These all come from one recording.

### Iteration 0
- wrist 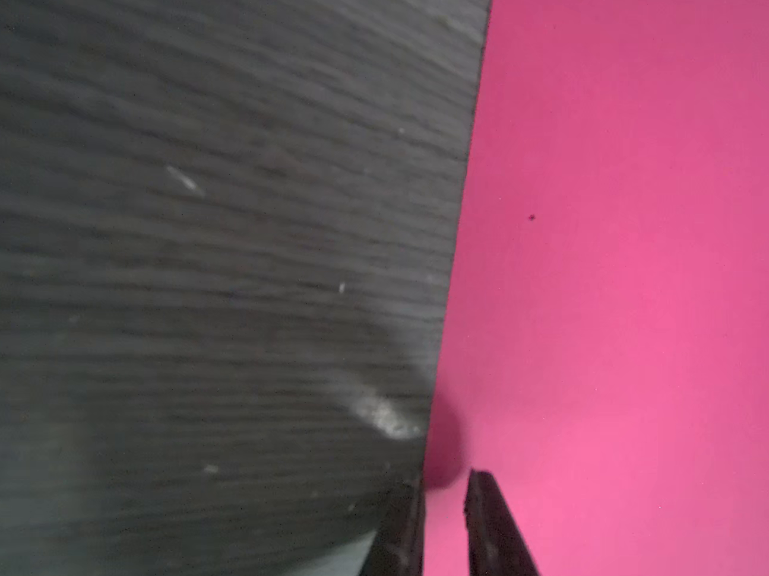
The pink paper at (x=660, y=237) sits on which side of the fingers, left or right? Right.

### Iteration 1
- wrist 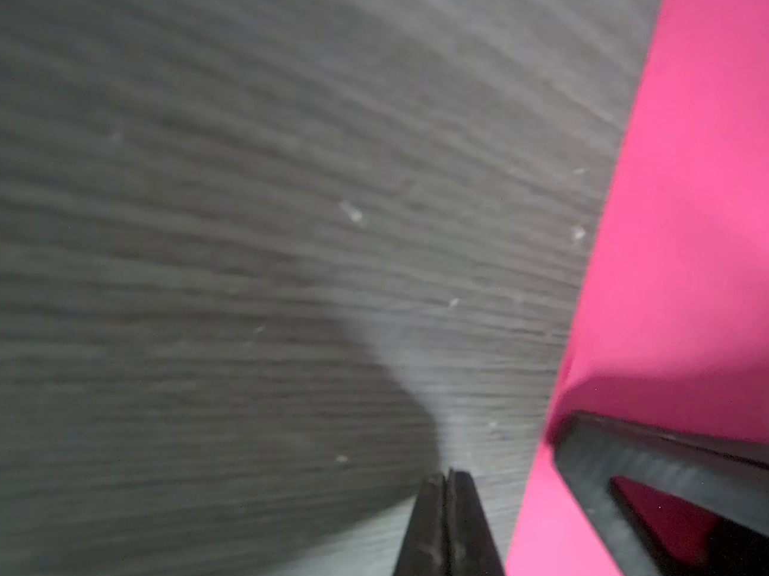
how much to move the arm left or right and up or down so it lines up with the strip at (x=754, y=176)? Right: 87 millimetres; up: 61 millimetres.
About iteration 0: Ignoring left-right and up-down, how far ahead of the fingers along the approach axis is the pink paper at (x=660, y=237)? 37 millimetres.
